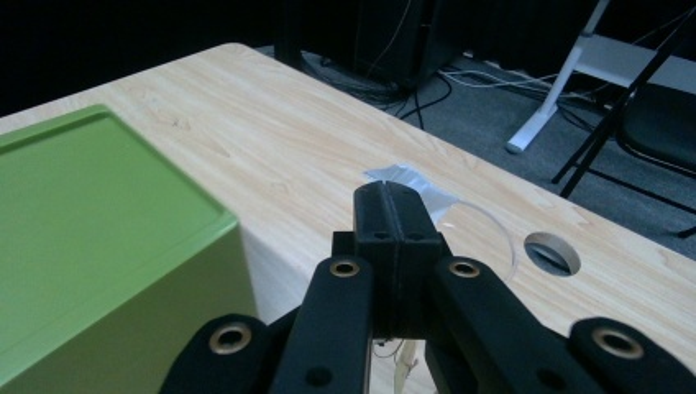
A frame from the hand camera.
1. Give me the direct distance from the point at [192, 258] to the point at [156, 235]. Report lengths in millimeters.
approx. 23 mm
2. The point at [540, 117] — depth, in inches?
approx. 60.3 in
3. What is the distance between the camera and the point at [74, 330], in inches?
approx. 4.7 in
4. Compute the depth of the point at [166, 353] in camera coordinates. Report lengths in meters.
approx. 0.165 m
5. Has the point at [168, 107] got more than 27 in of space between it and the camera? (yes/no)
no
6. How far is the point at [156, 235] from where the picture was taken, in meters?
approx. 0.154 m
